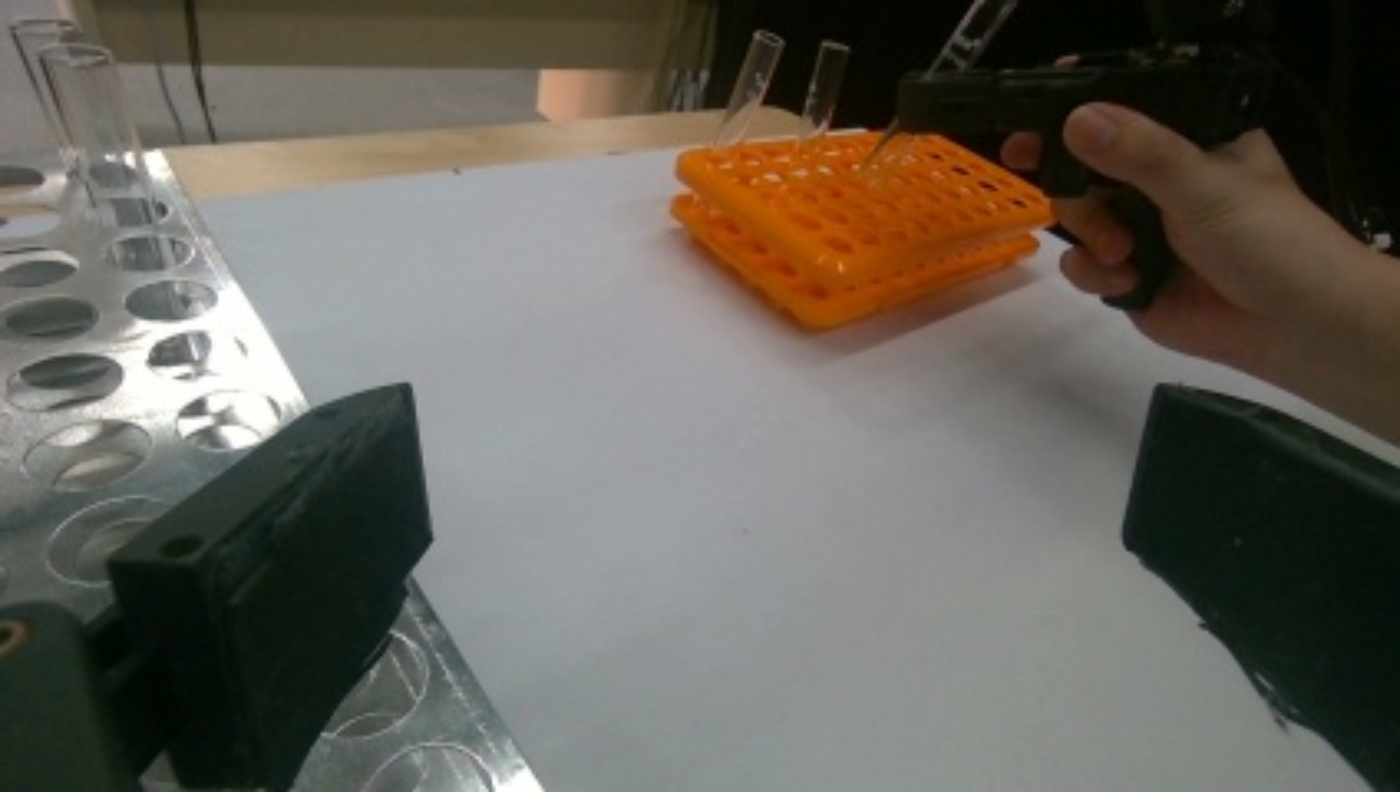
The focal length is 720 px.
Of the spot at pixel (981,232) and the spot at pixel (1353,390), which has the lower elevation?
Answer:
the spot at pixel (981,232)
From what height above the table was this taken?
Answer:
~8 inches
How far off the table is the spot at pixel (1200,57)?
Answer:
~6 inches
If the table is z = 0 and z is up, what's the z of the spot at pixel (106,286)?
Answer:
~3 inches
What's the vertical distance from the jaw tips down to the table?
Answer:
~5 inches
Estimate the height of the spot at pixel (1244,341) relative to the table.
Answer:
~3 inches
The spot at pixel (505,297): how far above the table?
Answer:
~0 inches
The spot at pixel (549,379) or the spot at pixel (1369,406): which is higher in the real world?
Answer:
the spot at pixel (1369,406)
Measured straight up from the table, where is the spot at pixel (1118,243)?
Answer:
~3 inches
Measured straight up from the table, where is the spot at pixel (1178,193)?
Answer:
~5 inches
